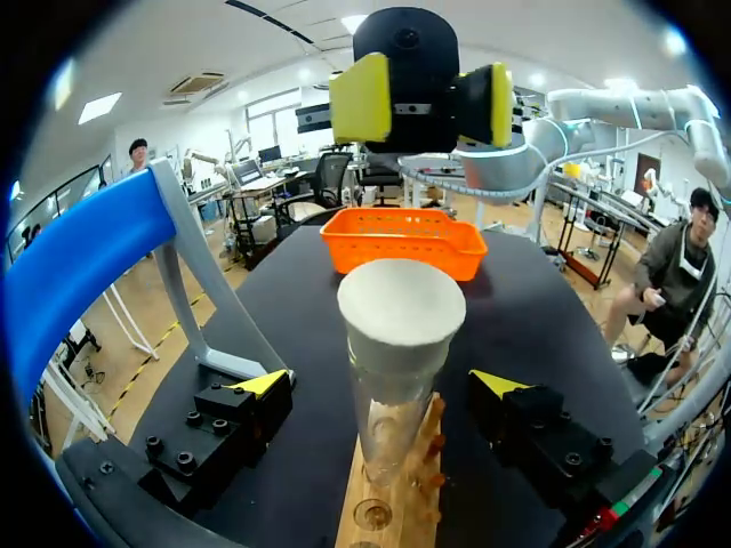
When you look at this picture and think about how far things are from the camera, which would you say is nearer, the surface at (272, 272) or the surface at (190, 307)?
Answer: the surface at (190, 307)
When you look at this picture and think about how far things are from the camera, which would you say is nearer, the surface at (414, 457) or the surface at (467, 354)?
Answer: the surface at (414, 457)
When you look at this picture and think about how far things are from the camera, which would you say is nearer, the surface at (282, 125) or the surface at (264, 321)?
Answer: the surface at (264, 321)
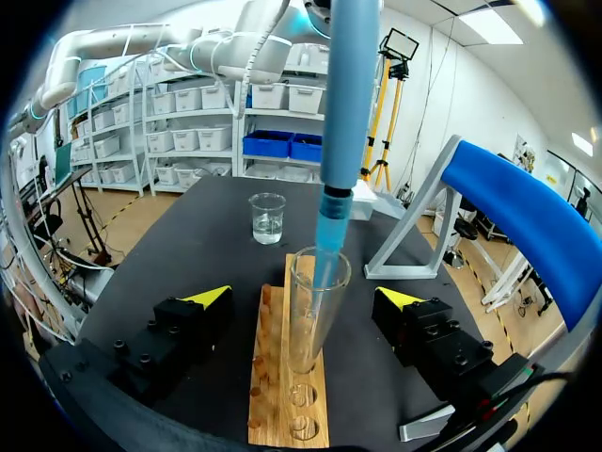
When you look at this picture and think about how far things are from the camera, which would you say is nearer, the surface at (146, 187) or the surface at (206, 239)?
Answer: the surface at (206, 239)
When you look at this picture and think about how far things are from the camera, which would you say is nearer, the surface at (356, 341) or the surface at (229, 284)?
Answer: the surface at (356, 341)
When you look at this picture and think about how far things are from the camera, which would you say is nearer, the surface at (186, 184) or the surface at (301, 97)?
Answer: the surface at (301, 97)
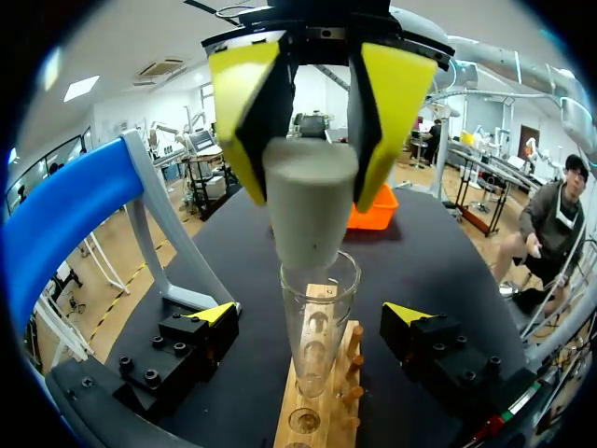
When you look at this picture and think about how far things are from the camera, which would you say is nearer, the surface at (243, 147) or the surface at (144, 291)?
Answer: the surface at (243, 147)
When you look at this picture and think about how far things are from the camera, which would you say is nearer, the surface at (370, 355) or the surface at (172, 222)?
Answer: the surface at (172, 222)
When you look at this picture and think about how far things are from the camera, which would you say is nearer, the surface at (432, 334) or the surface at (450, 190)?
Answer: the surface at (432, 334)
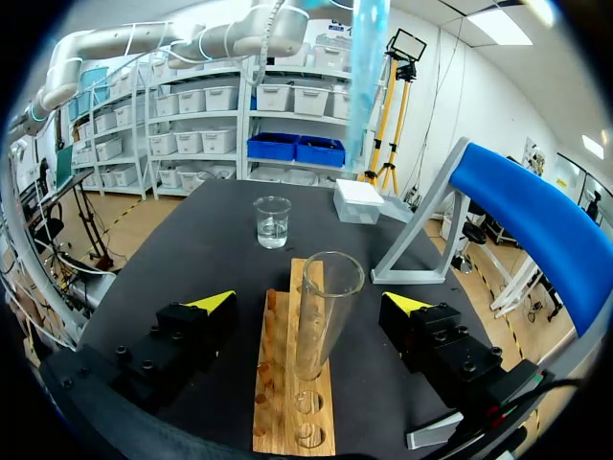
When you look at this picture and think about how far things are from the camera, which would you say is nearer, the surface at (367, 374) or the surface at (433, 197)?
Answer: the surface at (367, 374)
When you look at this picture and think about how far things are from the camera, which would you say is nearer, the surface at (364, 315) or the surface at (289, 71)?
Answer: the surface at (364, 315)
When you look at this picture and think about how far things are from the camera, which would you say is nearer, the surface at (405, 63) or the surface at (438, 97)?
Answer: the surface at (405, 63)
